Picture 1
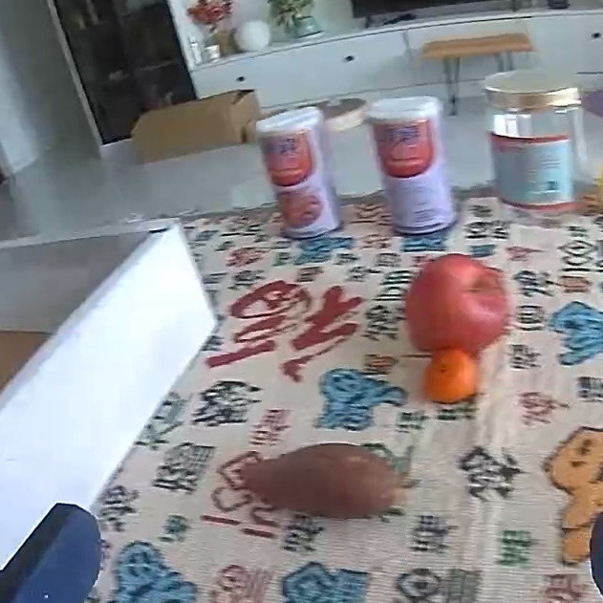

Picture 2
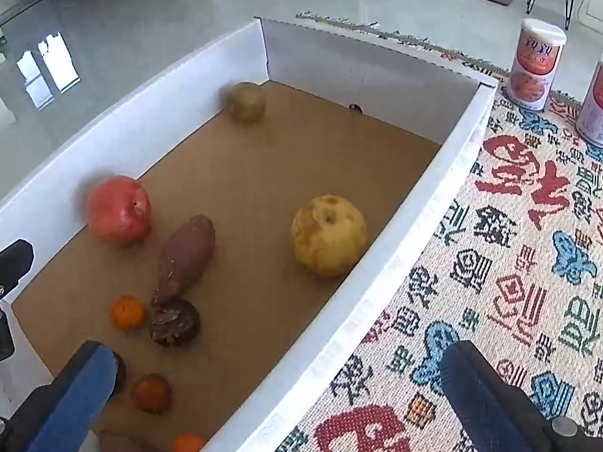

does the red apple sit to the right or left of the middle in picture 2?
left
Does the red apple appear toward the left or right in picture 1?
right
